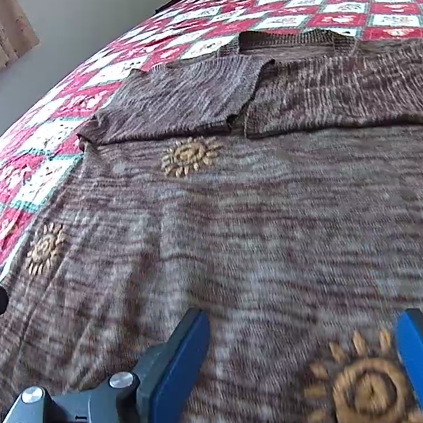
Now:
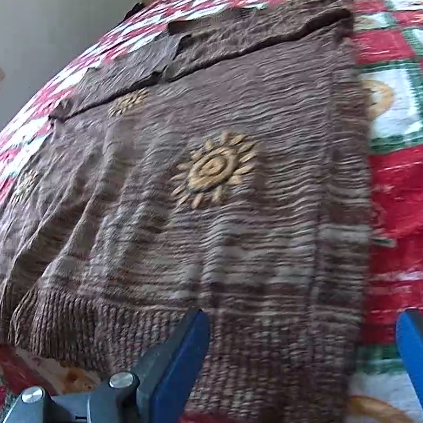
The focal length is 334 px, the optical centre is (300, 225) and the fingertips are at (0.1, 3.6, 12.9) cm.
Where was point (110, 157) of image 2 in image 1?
[182, 290]
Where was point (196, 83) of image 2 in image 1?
[301, 164]
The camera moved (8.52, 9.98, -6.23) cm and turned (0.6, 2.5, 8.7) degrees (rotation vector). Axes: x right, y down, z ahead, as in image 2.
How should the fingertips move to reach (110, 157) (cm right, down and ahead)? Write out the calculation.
In image 1: (182, 290)
Lens distortion: too large to triangulate
Estimated depth ≈ 22.6 cm
Right of the camera ≈ -14.9 cm
Down from the camera ≈ -5.3 cm
Offset = (right, down, depth) - fingertips = (-14.9, -5.3, 22.6) - (0.1, 3.6, 12.9) = (-15.0, -8.9, 9.7) cm
Would closing now pinch that exact spot? no
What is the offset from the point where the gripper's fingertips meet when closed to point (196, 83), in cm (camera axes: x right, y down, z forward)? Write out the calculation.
In image 1: (301, 164)
Lens distortion: too large to triangulate
Estimated depth ≈ 28.5 cm
Right of the camera ≈ -9.9 cm
Down from the camera ≈ -13.6 cm
Offset = (right, down, depth) - fingertips = (-9.9, -13.6, 28.5) - (0.1, 3.6, 12.9) = (-10.0, -17.2, 15.6) cm
Would closing now pinch that exact spot? no
